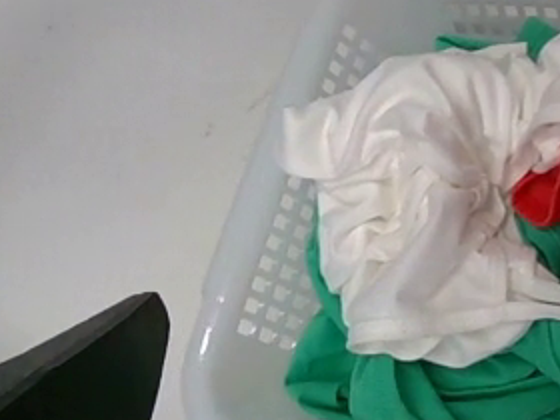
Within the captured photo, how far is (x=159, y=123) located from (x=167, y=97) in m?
0.021

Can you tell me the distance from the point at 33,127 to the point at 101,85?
0.066 metres

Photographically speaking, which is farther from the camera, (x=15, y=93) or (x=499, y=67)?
(x=15, y=93)

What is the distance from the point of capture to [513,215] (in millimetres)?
329

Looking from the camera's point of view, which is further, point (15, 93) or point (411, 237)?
point (15, 93)

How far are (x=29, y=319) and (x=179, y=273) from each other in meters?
0.124

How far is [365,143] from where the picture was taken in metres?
0.326

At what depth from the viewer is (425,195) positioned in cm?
31.1

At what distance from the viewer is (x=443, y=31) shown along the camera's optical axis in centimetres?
41.0

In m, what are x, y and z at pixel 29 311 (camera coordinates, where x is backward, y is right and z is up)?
(-0.564, -0.170, -0.070)

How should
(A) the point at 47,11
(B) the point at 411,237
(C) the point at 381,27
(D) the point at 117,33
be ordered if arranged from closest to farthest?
(B) the point at 411,237, (C) the point at 381,27, (D) the point at 117,33, (A) the point at 47,11

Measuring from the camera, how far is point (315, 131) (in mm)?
335

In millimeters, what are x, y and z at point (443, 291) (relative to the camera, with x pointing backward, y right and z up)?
(-298, 64, -32)

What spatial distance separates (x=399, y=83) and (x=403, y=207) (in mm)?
53

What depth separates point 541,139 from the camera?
0.297 metres

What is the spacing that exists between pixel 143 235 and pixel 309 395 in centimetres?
21.8

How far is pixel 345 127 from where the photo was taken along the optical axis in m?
0.329

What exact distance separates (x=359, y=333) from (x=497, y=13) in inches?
7.34

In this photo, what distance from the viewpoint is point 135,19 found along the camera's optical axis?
62.2cm

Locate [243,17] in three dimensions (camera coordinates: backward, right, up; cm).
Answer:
(-56.4, -2.4, 13.7)

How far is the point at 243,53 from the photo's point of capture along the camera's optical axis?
1.810 ft

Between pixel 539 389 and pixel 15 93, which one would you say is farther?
pixel 15 93

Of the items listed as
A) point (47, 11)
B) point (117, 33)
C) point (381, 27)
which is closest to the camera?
point (381, 27)
